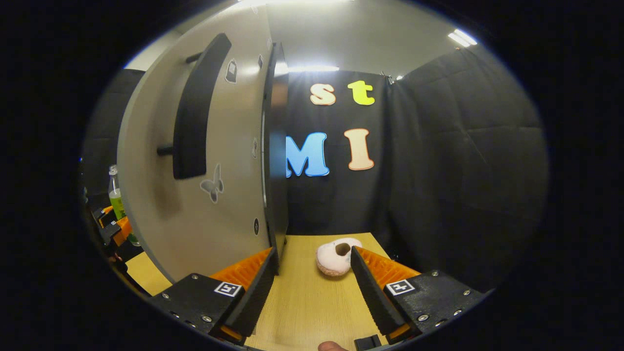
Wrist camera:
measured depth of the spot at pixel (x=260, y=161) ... 362 mm
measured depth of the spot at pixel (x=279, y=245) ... 435 mm
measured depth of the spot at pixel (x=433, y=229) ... 539 mm
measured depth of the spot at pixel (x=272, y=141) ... 413 mm
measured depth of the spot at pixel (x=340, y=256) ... 433 mm
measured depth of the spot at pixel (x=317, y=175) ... 862 mm
